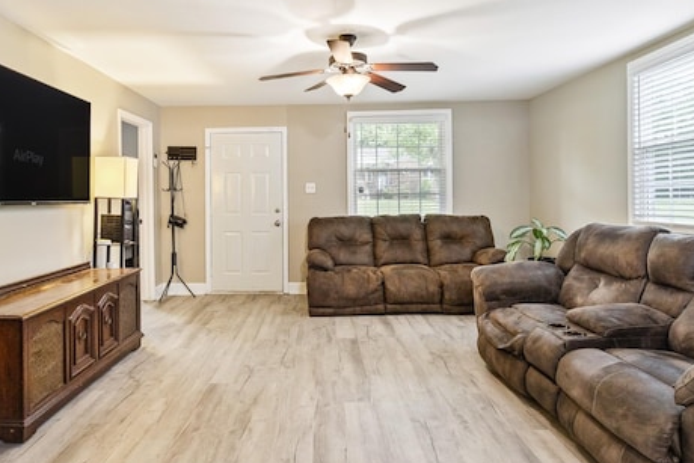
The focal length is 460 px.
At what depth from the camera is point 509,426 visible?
257 centimetres

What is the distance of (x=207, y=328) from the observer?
14.1 feet

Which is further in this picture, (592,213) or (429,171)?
(429,171)

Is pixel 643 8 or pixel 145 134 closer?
pixel 643 8

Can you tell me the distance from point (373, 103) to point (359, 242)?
5.73 ft

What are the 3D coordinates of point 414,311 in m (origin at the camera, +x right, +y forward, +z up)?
(0.68, 4.90, -0.82)

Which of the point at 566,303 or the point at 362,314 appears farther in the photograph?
the point at 362,314

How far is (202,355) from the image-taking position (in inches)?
141

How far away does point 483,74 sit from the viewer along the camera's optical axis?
444 centimetres

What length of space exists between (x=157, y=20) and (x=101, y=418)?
2.43 m

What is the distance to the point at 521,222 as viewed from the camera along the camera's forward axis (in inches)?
231

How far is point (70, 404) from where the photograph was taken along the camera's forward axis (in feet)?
8.77

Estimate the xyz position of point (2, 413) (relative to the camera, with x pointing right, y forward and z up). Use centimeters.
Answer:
(-175, 224, -92)

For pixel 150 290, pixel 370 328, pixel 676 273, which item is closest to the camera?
pixel 676 273

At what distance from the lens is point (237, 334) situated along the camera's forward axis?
4127 millimetres

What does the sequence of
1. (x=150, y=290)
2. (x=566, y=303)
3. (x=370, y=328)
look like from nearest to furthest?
(x=566, y=303) → (x=370, y=328) → (x=150, y=290)

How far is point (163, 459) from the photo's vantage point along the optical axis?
218 cm

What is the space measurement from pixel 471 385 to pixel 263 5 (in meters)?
2.71

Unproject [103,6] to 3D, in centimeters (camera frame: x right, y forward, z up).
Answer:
(-146, 252, 134)

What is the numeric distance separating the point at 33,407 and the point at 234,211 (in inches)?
139

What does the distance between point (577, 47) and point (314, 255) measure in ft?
9.97

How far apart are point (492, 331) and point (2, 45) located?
143 inches

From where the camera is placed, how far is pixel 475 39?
133 inches
